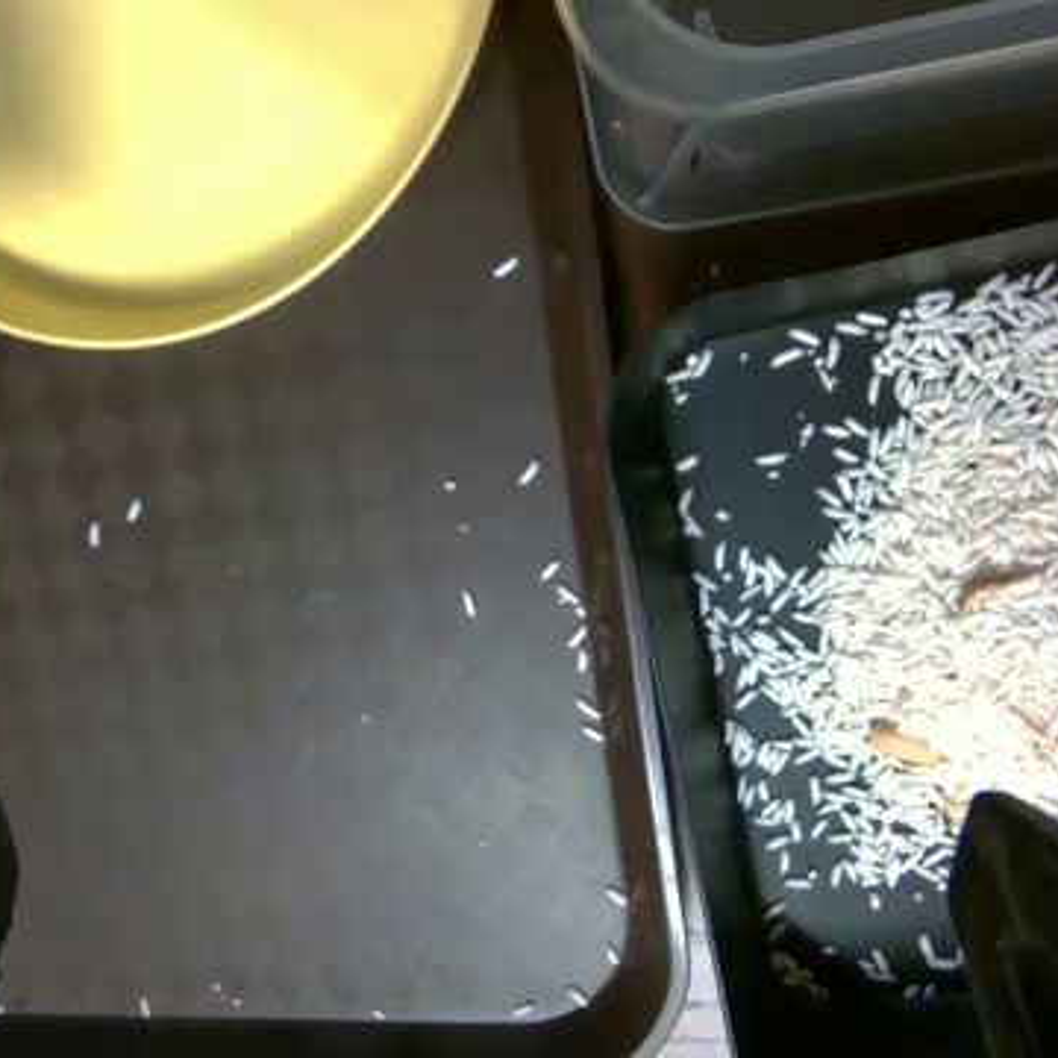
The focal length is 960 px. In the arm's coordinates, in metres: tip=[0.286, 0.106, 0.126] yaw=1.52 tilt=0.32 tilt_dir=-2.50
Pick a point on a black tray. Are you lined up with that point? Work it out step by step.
Black tray: pixel (953, 265)
Where the gripper would land: (592, 570)
Gap right in the picture ≈ 0.073 m
Gap up in the picture ≈ 0.069 m
Picture right, in the arm's axes = (cos(yaw), sin(yaw)) = (cos(1.52), sin(1.52)) = (0.051, 0.999)
Picture up, in the arm's axes = (-sin(yaw), cos(yaw)) = (-0.999, 0.051)
Move = gap right × picture right + gap up × picture up = 0.073 × (0.051, 0.999) + 0.069 × (-0.999, 0.051) = (-0.065, 0.076) m
Target = tip + move = (0.286, 0.106) + (-0.065, 0.076) = (0.221, 0.182) m
Distance to move = √((-0.065)² + 0.076²) = 0.100 m
Lined up (within 0.02 m)? 0.100 ≥ 0.02, so no
